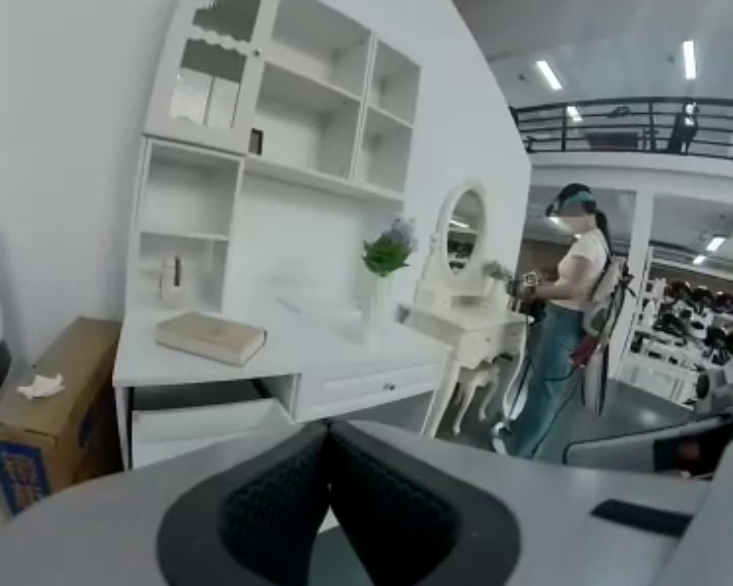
Between pixel (298, 129) and pixel (156, 480), how far is it? Use feet.
4.2 feet
Tell me the distance from the viewpoint to pixel (320, 123). Use feet.
3.8 feet
Would pixel (298, 129) be more than 8 feet from the camera in this shot? True or false?
false
Please tell me whether pixel (523, 87) or pixel (156, 480) is farther from the camera.
pixel (523, 87)
is pixel (519, 73) nearer to camera compared to pixel (446, 387)
True or false?
false
Please tell me the depth of pixel (379, 30) as seen from the camera. Use feet.
4.0 feet
Pixel (446, 387) to pixel (523, 87), how far? Use feet.
15.3 feet
